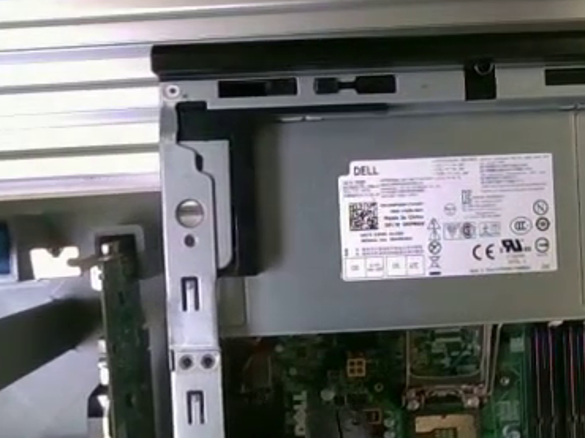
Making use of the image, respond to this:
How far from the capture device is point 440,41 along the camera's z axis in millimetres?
215

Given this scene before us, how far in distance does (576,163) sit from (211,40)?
0.762ft

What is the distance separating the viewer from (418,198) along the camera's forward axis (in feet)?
0.735

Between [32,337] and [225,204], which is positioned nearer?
[225,204]

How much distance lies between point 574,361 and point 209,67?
0.278m

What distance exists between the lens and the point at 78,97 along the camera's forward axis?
380mm

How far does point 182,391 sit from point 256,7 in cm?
25.5

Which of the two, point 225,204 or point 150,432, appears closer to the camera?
point 225,204

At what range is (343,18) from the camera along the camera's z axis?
14.98 inches

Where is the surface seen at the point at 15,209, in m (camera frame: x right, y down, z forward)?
(-0.167, -0.006, 0.375)

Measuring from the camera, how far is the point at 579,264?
0.225m

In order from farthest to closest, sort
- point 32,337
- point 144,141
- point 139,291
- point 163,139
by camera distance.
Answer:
1. point 144,141
2. point 139,291
3. point 32,337
4. point 163,139

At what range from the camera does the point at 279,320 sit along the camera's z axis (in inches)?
8.75

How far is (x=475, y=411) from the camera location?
0.365 m

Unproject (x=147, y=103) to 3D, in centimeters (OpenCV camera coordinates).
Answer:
(-8.7, -7.0, 38.0)

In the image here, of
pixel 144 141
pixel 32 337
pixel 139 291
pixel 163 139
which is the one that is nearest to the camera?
pixel 163 139

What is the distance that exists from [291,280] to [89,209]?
19.5 centimetres

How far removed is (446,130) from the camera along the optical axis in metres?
0.225

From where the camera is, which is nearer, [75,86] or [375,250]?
[375,250]

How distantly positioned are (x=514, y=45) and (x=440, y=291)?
3.52 inches

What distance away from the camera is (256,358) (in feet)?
1.160

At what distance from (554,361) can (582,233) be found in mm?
164

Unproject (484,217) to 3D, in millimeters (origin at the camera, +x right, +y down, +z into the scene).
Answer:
(69, 0, 224)
